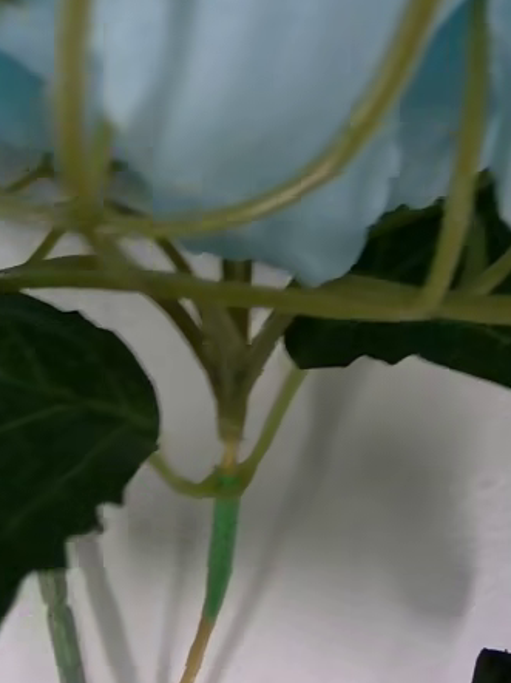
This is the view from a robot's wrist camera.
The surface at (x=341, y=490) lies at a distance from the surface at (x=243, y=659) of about 50 mm.
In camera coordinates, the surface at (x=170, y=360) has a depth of 110 mm.
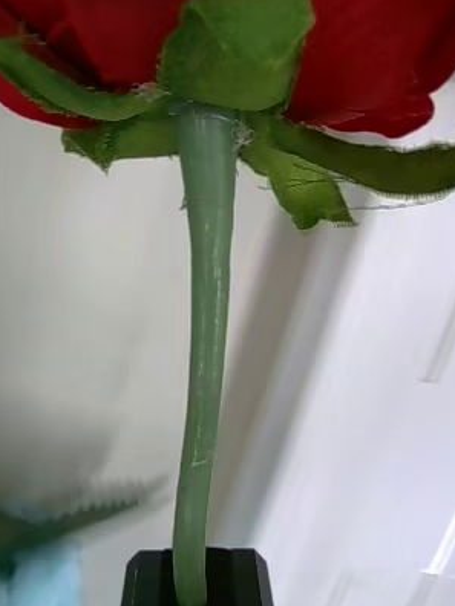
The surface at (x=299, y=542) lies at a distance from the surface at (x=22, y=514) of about 122 mm.
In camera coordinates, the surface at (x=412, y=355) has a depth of 256 mm.
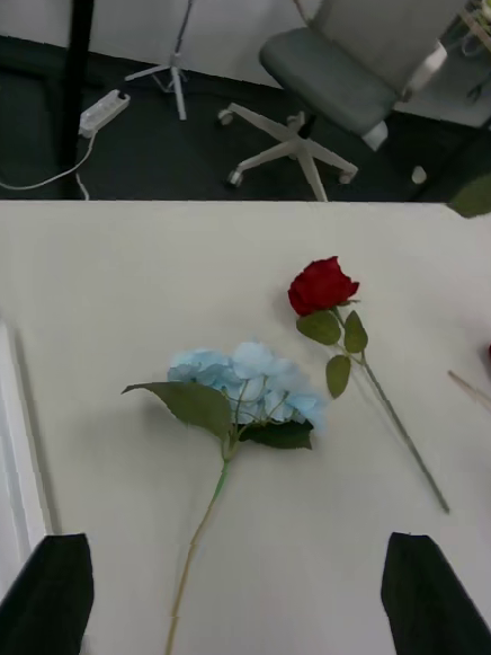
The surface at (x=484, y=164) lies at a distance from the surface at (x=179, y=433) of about 3238 mm.
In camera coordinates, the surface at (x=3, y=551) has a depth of 328 mm.
